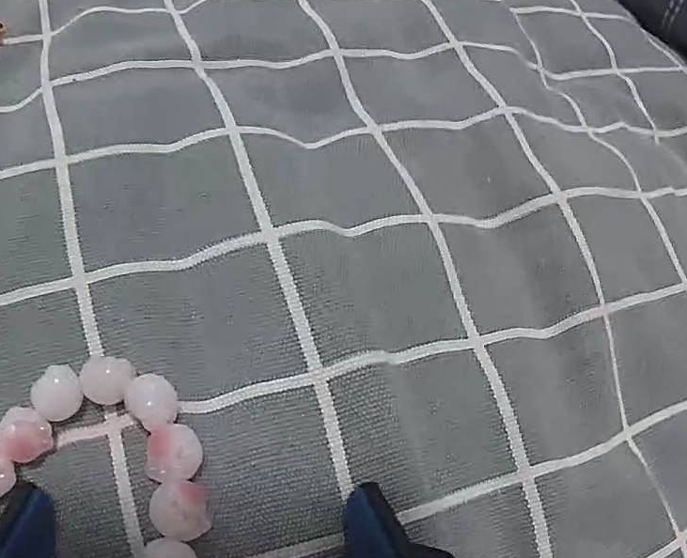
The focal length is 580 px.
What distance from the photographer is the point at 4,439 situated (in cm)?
10.1

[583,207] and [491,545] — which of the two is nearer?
[491,545]

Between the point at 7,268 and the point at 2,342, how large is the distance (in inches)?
0.77

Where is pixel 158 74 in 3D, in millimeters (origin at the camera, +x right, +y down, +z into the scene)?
(-54, -65, 166)

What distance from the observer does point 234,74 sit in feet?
0.571

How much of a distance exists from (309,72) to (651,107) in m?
0.161

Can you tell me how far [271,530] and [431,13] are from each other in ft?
0.637

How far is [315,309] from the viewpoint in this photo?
0.448 ft

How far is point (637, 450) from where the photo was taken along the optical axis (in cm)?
14.5

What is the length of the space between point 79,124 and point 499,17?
0.175m

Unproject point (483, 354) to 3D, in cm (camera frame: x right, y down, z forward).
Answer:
(3.6, 1.8, 14.5)

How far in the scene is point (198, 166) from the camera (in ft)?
0.492

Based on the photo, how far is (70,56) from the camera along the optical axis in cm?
16.4

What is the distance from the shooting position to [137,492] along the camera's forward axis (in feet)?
0.350

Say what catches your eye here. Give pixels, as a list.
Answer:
- pink bead bracelet [96,539]

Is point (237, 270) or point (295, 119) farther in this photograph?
point (295, 119)

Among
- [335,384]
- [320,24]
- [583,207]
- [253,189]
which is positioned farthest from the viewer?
[320,24]

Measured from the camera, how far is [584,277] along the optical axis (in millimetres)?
165
